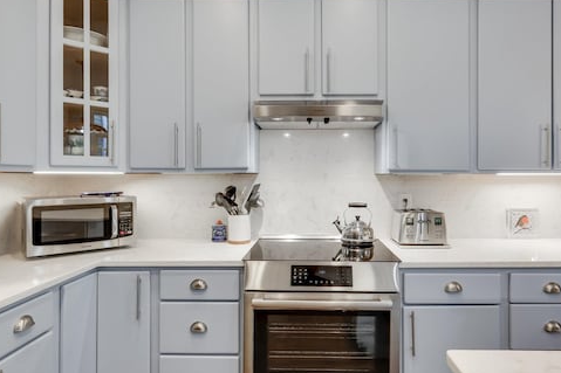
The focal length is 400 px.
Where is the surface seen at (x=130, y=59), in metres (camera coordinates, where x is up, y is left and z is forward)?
(0.71, 0.83, 2.28)

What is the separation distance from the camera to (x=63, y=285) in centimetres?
179

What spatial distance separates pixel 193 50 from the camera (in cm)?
226

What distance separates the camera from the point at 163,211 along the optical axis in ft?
8.62

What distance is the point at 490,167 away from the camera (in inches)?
85.3

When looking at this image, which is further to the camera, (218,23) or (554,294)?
(218,23)

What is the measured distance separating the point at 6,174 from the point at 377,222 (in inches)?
83.7

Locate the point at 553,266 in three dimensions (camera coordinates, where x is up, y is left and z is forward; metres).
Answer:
(-0.38, -1.32, 1.86)

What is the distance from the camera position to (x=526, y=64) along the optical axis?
213cm

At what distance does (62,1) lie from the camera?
2.07 meters

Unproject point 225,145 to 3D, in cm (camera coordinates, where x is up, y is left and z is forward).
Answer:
(23, 31, 227)

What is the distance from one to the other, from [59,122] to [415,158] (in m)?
1.87

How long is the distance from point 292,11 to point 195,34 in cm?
56

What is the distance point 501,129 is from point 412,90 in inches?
21.3

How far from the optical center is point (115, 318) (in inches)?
78.8

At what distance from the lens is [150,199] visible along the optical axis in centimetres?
263

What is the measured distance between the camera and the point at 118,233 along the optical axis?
2.24 m

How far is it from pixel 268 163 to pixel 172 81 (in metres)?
0.75

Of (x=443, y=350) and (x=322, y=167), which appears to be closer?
(x=443, y=350)

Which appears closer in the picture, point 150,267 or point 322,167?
point 150,267

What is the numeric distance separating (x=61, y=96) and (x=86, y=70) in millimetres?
191
